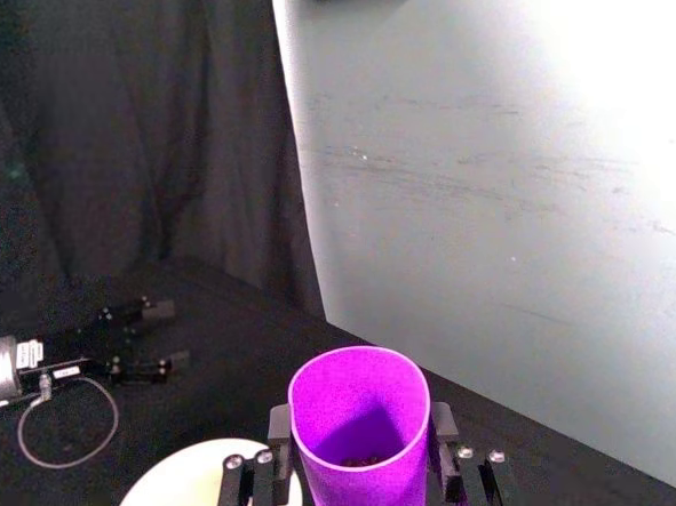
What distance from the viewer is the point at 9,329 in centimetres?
73.1

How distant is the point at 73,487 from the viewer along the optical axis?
1.404ft

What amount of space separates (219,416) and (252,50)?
27.86 inches

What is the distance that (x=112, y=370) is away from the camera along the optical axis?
0.43 m

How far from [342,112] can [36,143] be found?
552 millimetres

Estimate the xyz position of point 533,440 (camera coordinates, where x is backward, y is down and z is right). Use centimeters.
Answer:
(-45.2, 18.9, 19.6)

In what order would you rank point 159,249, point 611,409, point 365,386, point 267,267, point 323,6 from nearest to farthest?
point 365,386 → point 611,409 → point 323,6 → point 159,249 → point 267,267

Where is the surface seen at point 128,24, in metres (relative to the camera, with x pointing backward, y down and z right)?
(-0.778, -0.401, -0.366)

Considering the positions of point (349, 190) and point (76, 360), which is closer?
point (76, 360)

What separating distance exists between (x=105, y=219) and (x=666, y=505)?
904mm

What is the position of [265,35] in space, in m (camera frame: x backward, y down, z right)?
(-0.881, -0.427, -0.142)

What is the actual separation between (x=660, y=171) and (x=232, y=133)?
751mm

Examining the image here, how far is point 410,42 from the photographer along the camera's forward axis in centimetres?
76.1

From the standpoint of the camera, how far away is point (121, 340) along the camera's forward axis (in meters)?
0.45

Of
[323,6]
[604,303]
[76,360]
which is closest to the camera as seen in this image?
[76,360]

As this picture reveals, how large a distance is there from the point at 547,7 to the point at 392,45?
0.26 meters

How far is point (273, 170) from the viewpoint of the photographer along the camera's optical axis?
38.11 inches

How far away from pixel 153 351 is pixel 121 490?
239mm

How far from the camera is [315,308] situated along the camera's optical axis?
3.381ft

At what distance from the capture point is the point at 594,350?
2.340 ft

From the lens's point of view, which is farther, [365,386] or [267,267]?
[267,267]

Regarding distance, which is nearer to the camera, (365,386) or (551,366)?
(365,386)

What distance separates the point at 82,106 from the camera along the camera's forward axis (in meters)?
0.77
